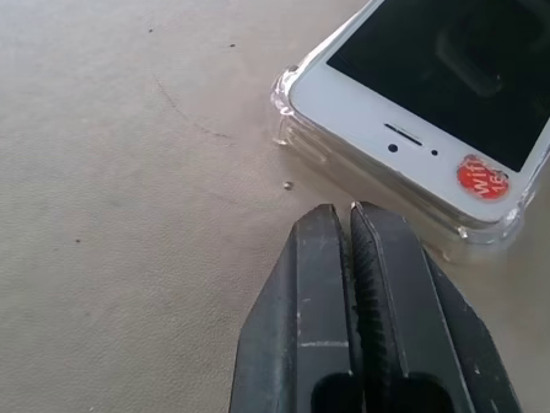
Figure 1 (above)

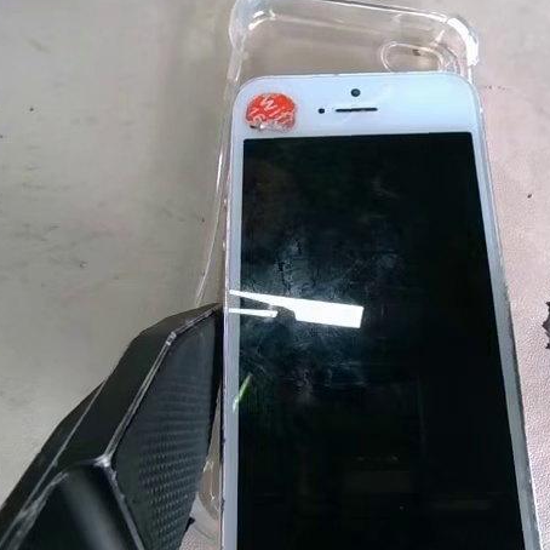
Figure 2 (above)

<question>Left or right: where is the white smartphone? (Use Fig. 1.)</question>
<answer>right</answer>
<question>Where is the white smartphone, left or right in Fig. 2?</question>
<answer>right</answer>
